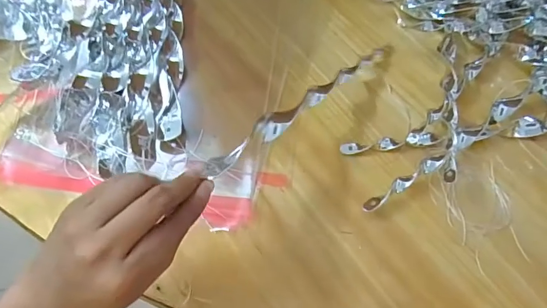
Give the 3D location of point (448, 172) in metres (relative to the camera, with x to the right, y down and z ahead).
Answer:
(0.144, 0.015, 0.338)

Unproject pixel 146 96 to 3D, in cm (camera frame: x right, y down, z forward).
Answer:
(-11.7, -5.3, 37.8)

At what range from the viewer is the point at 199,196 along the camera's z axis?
10.07 inches

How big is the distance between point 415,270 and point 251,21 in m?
0.319

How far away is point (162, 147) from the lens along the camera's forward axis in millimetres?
380

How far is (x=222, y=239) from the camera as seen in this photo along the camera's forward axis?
0.329 metres

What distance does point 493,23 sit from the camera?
443 mm

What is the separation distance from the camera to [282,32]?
467mm

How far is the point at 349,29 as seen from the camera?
47.6cm

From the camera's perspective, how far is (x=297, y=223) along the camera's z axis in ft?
1.120

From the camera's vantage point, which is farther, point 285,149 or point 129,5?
point 129,5

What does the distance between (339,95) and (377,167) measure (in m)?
0.089

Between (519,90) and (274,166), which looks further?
(519,90)

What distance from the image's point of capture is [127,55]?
1.308 ft

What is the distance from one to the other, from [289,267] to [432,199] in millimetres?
141

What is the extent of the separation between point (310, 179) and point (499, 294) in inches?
6.79

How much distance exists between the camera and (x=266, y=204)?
348mm

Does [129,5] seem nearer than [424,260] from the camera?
No

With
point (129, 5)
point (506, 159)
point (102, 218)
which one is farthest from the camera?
point (129, 5)

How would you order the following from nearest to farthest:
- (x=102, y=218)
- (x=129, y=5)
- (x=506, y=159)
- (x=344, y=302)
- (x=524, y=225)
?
1. (x=102, y=218)
2. (x=344, y=302)
3. (x=524, y=225)
4. (x=506, y=159)
5. (x=129, y=5)

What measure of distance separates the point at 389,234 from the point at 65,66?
33.6cm

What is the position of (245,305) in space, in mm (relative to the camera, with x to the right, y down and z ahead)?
(-21, 112, 303)

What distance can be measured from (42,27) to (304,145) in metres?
0.305
